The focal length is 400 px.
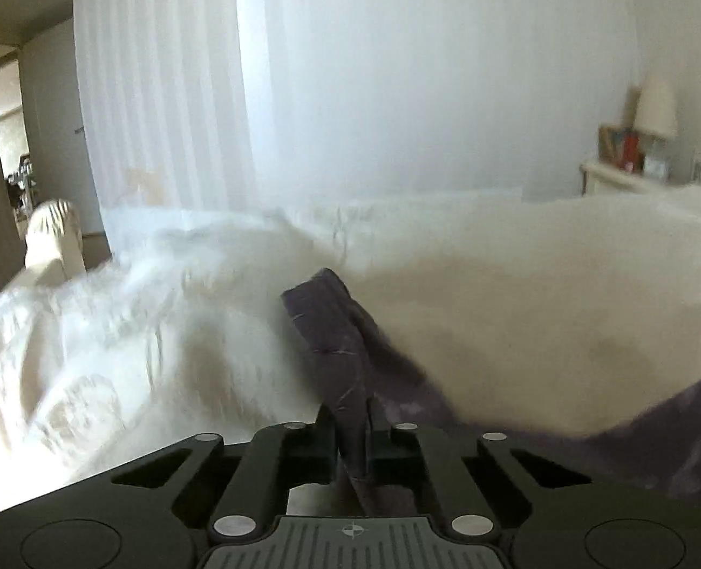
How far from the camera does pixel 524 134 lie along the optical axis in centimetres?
117.5

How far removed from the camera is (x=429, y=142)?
3.648 ft

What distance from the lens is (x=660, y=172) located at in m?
1.087

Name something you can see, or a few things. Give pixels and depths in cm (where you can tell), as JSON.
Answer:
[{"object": "sleeve", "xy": [334, 344]}, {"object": "bright curtain", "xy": [168, 90], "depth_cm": 99.6}]

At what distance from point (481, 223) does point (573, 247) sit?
10.9 cm

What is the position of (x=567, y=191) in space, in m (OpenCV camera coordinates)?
(0.780, -0.351, 1.311)

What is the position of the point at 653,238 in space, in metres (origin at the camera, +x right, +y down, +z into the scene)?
(0.401, -0.071, 0.434)

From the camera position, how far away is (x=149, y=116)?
1.055 m

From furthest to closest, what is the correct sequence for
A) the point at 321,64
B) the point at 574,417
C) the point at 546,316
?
the point at 321,64
the point at 546,316
the point at 574,417

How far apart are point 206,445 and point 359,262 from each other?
0.886 ft

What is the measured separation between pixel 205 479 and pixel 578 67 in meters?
1.542

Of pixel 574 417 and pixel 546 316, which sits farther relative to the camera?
pixel 546 316

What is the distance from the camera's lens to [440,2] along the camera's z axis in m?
0.933

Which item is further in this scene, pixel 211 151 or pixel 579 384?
pixel 211 151

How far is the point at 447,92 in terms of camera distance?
41.65 inches

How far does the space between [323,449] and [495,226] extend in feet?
1.284

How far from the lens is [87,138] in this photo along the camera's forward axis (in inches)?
46.47

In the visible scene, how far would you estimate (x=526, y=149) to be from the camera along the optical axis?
1199 millimetres
